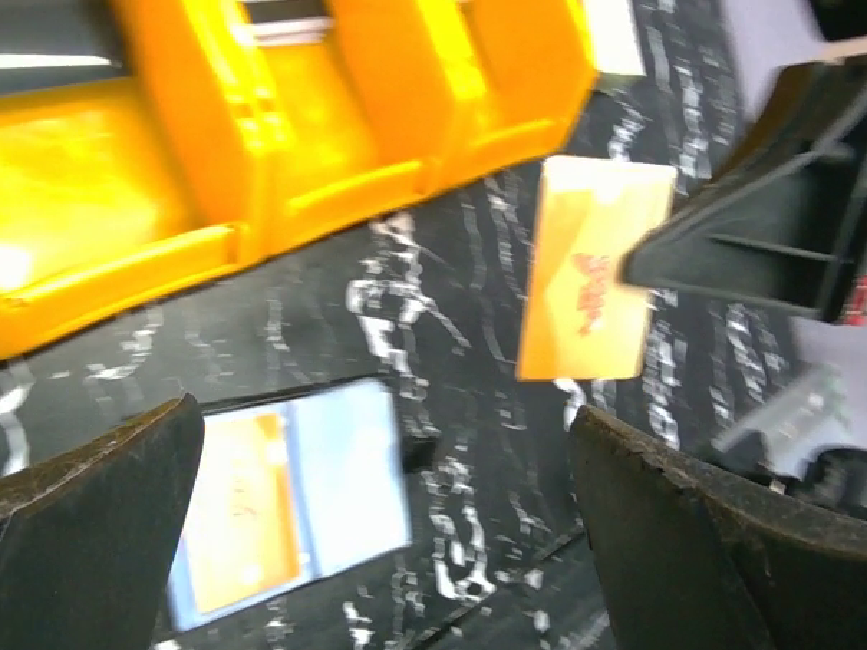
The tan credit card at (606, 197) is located 13.6 cm from the end effector's fingertips.
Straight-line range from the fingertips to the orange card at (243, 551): 18.9 cm.
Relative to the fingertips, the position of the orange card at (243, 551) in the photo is lower.
